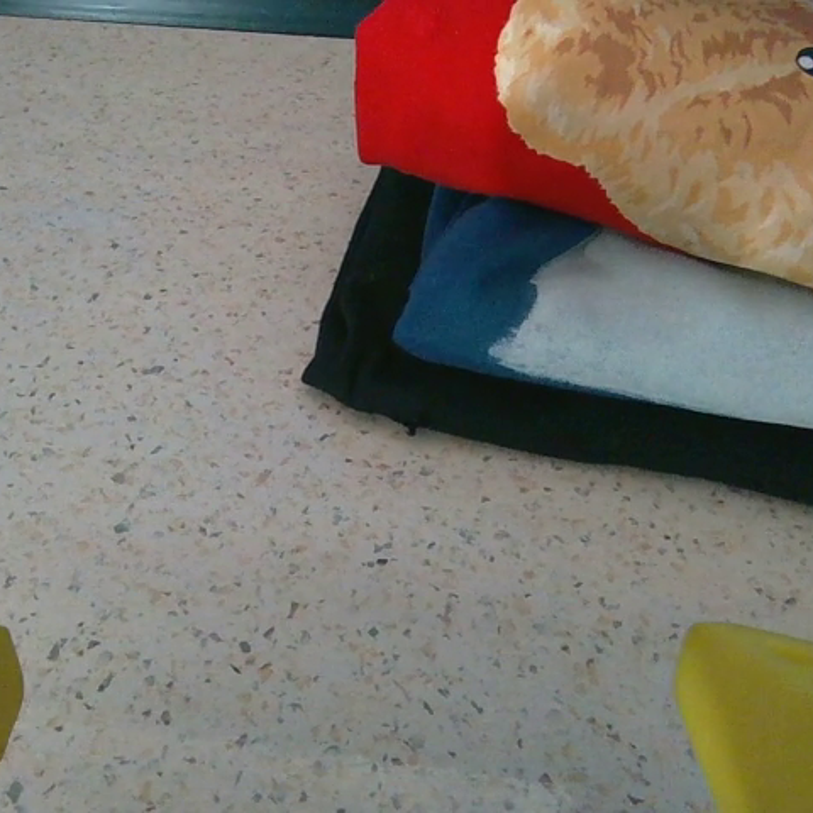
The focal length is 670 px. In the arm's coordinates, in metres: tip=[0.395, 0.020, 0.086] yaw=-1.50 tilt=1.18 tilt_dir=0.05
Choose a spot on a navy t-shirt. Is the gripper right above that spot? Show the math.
Navy t-shirt: at (605, 432)
Going straight down, the gripper lands at: (331, 782)
Error right in the picture: about 0.084 m
Error up in the picture: about 0.093 m
Picture right, in the arm's axes = (cos(yaw), sin(yaw)) = (cos(-1.50), sin(-1.50)) = (0.071, -0.997)
Picture up, in the arm's axes = (-sin(yaw), cos(yaw)) = (0.997, 0.071)
Move = error right * picture right + error up * picture up = 0.084 * (0.071, -0.997) + 0.093 * (0.997, 0.071) = (0.099, -0.077) m
Goal = tip + move = (0.395, 0.020) + (0.099, -0.077) = (0.494, -0.057) m
Distance to move = sqrt(0.099^2 + (-0.077)^2) = 0.125 m
Lined up (within 0.02 m)? 0.125 >= 0.02, so no
